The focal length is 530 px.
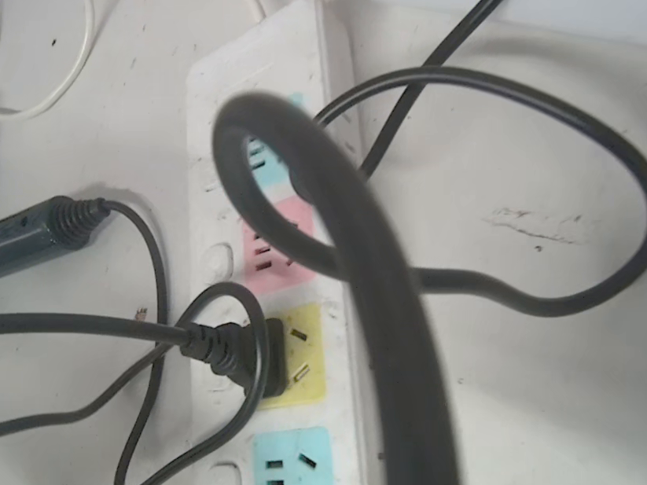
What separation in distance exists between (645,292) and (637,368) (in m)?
0.022

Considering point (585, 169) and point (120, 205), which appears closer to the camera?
point (585, 169)

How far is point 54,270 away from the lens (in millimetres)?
314

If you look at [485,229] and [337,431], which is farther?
[485,229]

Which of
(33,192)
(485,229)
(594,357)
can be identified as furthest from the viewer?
(33,192)

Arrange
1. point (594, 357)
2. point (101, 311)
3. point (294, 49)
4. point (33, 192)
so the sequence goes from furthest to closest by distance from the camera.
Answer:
point (33, 192), point (101, 311), point (294, 49), point (594, 357)

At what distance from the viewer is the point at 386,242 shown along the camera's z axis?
6.8cm

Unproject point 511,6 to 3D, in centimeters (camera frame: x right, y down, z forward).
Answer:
(6.2, -7.4, 19.7)

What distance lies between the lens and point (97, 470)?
25.4 centimetres

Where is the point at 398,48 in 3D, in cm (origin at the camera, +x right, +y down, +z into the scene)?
(3.0, -7.5, 23.4)

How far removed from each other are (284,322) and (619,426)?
108 millimetres

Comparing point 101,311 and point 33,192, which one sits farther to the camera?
point 33,192

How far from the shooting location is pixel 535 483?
173 millimetres

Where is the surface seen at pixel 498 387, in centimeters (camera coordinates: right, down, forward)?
(5.7, 4.6, 18.5)

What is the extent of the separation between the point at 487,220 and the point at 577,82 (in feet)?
0.171

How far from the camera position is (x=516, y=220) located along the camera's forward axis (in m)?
0.196

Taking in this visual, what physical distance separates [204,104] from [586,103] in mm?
153

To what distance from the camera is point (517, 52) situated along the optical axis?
21.2cm

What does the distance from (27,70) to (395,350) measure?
42.9 cm

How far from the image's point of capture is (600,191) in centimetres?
18.7

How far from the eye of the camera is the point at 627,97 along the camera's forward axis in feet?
0.626

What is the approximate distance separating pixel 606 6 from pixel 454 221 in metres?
0.074

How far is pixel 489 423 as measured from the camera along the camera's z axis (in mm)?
183
